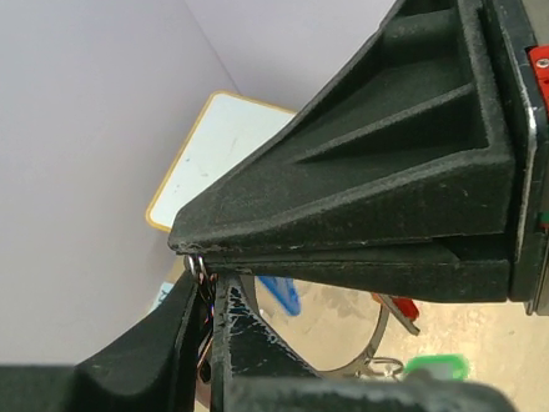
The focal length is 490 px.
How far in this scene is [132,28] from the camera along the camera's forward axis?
735 millimetres

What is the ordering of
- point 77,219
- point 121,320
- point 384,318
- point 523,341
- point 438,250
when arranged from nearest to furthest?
point 438,250 → point 523,341 → point 384,318 → point 77,219 → point 121,320

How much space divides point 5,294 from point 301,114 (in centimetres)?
61.1

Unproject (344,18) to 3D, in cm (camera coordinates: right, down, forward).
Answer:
(10.2, -27.4, 71.0)

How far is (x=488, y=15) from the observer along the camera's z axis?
0.11m

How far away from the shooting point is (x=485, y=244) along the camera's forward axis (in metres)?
0.11

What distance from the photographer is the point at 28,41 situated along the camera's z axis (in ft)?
1.99

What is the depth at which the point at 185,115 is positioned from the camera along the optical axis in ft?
2.74

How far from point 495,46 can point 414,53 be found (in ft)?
0.11

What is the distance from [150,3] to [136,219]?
1.139ft

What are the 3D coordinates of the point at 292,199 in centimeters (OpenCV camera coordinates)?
(0.4, -0.2, 11.7)

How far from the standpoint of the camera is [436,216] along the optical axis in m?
0.10

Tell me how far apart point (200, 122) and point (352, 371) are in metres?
0.46

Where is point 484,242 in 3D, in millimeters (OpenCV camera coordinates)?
(47, 8, 112)

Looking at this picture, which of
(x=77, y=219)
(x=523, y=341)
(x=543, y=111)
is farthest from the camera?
(x=77, y=219)

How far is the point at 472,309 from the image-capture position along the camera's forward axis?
1.820 feet

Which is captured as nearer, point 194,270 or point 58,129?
point 194,270

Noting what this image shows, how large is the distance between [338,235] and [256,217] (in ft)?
0.07

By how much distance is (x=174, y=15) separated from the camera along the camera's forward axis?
80.1 cm

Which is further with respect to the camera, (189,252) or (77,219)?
(77,219)

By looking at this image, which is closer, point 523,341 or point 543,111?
point 543,111

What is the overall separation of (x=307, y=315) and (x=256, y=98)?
0.47m

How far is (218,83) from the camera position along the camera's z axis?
896 millimetres
